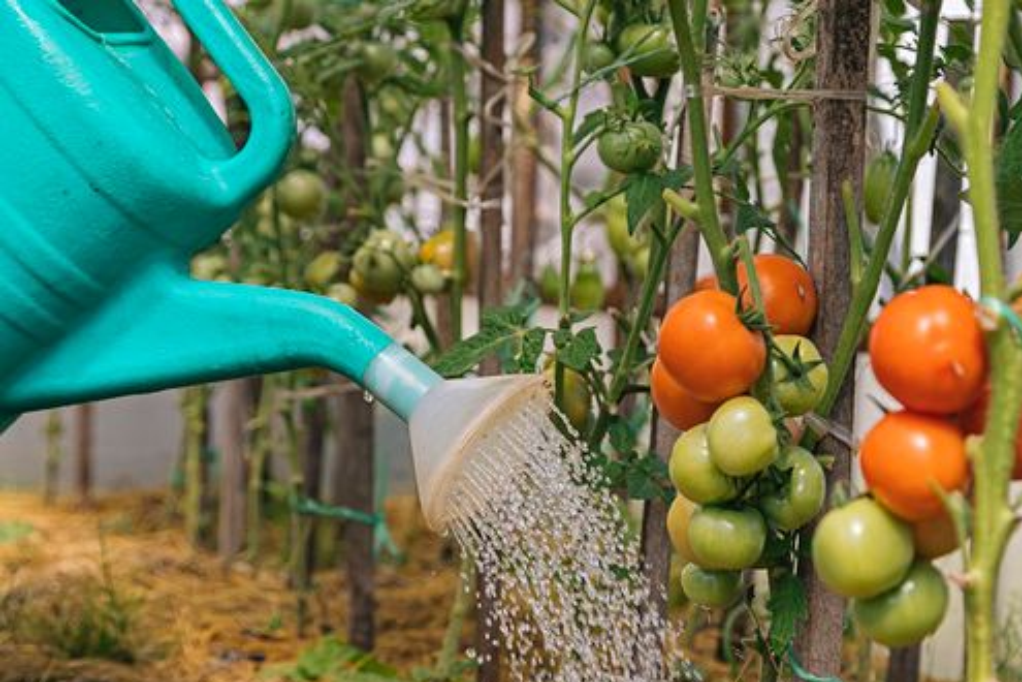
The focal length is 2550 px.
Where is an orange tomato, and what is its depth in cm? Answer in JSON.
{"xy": [930, 350], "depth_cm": 132.2}
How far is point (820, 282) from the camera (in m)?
1.619
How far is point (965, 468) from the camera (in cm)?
134.2
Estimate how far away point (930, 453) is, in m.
1.329
